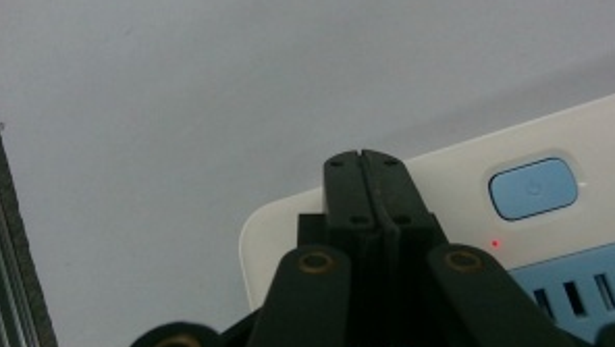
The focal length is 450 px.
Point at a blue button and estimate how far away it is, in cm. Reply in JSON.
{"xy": [532, 188], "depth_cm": 10.3}
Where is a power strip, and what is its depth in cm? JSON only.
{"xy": [611, 252], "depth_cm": 9.6}
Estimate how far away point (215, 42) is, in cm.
16.8
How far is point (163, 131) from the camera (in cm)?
16.7
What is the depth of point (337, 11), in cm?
15.7
